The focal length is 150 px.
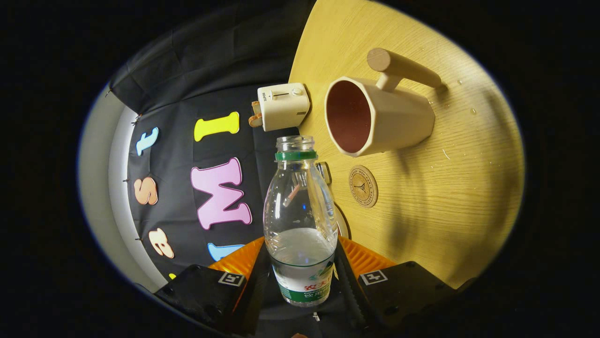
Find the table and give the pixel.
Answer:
[450, 196]

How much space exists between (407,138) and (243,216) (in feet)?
2.20

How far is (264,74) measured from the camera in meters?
0.76

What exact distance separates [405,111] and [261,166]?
2.133 ft

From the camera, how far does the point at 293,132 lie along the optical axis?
2.440 feet

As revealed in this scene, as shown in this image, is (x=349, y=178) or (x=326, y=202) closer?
(x=326, y=202)

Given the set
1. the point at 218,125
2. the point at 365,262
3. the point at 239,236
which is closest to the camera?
the point at 365,262

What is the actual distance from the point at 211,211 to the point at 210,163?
26.7 centimetres

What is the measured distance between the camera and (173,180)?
1.972ft

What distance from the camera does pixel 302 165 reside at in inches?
4.15

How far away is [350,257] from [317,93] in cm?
45.6

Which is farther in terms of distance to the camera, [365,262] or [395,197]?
[395,197]

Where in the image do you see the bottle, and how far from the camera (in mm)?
[300,220], 101 mm

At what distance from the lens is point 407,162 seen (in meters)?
0.17

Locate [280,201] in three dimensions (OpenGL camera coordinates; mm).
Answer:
(-17, -20, -103)

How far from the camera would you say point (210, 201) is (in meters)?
0.61

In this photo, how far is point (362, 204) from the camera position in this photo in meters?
0.30

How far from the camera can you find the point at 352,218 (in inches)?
13.68

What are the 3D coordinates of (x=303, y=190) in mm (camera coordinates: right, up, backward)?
(-1, -12, -103)
